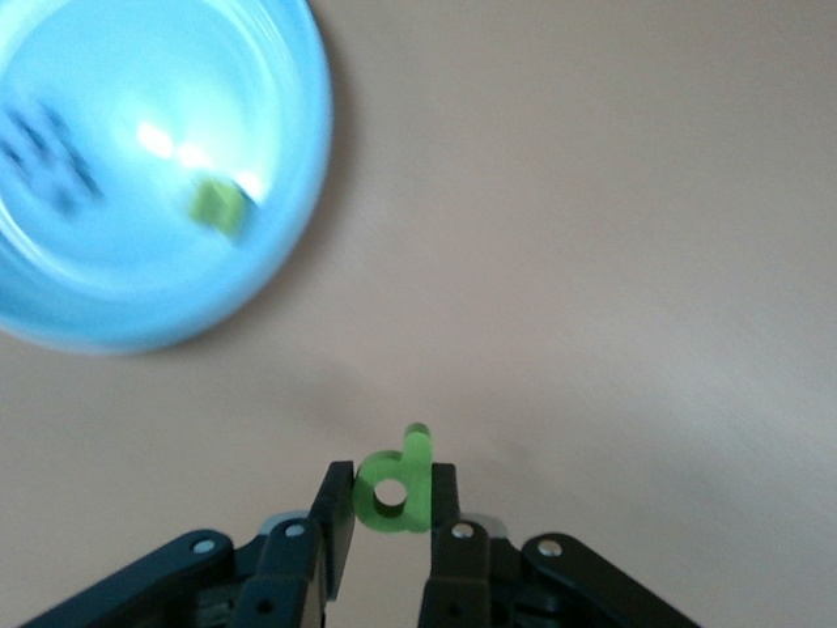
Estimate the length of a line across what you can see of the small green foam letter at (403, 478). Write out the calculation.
True size ~ 2.2 cm
Edges: (356, 478), (430, 478)
Size in the image = 430 - 356 = 74 px
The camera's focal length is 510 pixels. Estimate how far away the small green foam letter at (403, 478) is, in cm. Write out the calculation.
Distance from the camera = focal length * true size / size in the image = 510 * 2.2 / 74 = 15.2 cm
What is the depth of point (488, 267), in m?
0.23
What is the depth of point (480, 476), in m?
0.23
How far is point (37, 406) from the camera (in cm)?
23.9
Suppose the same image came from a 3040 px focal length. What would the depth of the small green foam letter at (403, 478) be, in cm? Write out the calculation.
Distance from the camera = focal length * true size / size in the image = 3040 * 2.2 / 74 = 90.4 cm
